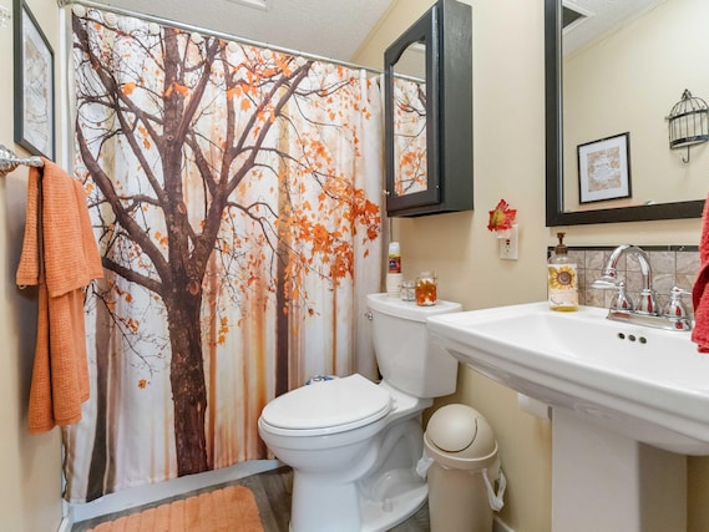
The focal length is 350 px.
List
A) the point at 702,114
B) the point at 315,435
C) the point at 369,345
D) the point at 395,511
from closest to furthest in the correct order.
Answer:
the point at 702,114
the point at 315,435
the point at 395,511
the point at 369,345

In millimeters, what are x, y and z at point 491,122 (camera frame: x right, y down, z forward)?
(479, -502, 1219)

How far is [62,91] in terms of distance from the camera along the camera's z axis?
122 centimetres

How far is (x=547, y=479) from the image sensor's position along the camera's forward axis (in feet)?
3.41

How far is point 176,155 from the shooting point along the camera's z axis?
1.37m

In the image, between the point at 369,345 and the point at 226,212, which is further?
the point at 369,345

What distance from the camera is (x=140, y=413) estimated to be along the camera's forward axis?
134cm

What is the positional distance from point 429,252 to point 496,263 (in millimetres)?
390

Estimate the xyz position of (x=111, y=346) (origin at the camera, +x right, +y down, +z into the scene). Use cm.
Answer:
(-92, 31, 130)

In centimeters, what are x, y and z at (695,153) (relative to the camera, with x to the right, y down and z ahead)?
(73, -24, 75)

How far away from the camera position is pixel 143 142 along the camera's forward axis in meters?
1.32

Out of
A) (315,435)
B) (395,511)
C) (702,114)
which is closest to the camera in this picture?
(702,114)

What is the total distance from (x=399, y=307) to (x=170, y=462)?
3.68 ft

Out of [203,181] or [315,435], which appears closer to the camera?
[315,435]

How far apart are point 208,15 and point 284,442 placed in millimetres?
2005

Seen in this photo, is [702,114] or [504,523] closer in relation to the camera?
[702,114]

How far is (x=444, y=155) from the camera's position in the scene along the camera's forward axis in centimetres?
126

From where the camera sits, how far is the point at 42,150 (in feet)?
3.39

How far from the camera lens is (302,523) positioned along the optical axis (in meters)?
1.19

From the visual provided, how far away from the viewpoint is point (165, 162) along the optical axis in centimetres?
135

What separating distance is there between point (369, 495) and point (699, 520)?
0.97m

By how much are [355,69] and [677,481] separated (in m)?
1.80

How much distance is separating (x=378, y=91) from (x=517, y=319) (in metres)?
1.35
